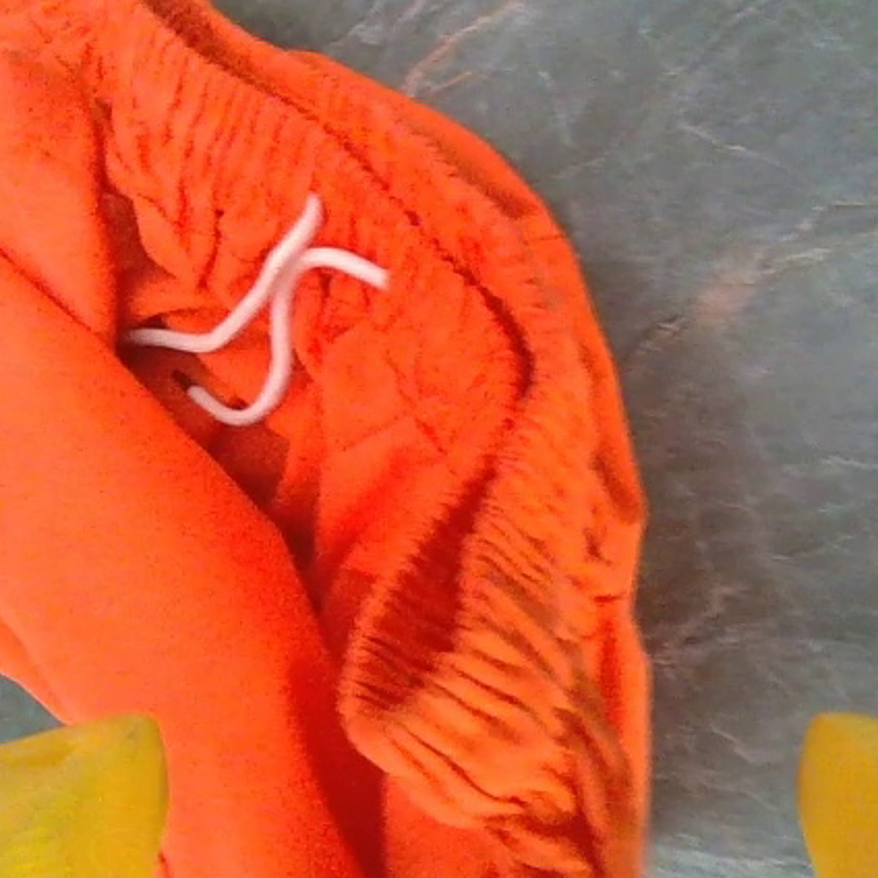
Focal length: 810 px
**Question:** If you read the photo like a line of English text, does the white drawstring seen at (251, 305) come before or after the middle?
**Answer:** before

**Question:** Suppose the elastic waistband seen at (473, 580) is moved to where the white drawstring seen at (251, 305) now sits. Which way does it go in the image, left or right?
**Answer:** left

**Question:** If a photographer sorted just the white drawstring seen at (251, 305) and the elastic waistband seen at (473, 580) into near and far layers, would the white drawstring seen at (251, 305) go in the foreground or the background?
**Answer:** the background

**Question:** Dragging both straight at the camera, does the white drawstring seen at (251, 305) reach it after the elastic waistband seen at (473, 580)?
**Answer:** yes

